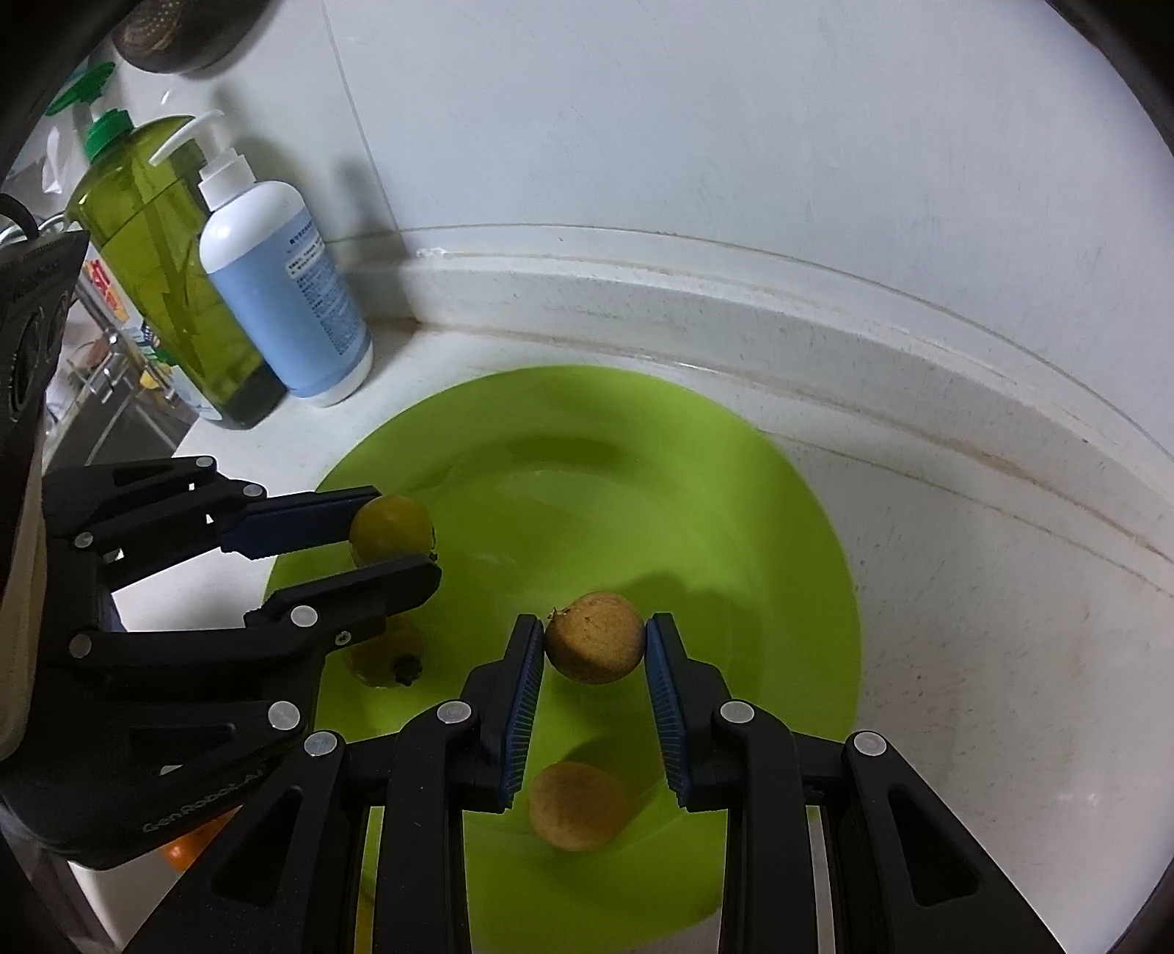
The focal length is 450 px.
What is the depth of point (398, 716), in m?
0.138
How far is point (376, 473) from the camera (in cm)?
17.7
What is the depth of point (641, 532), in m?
0.164
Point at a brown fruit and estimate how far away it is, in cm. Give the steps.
Pixel: (596, 637)
Edges: (594, 591), (594, 685)
Apparent size = 685 - 591 = 94 px
Real size ≈ 2.5 cm
Distance = focal length × real size / apparent size = 450 × 2.5 / 94 = 12.0 cm
